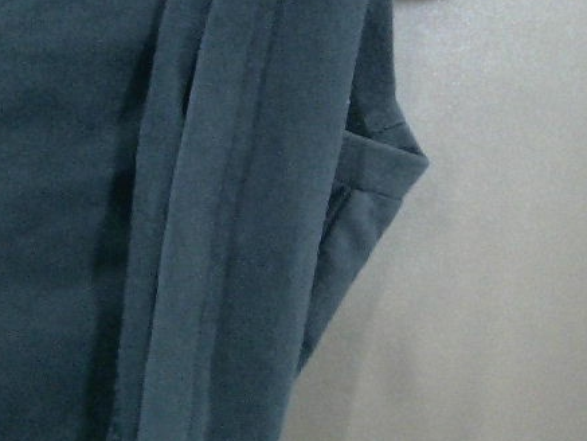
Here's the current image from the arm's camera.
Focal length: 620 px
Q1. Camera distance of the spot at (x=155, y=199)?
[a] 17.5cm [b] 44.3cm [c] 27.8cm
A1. a

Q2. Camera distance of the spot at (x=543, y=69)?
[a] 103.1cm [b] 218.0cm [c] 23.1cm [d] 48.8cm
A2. c

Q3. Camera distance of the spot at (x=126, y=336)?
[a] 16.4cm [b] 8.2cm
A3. a

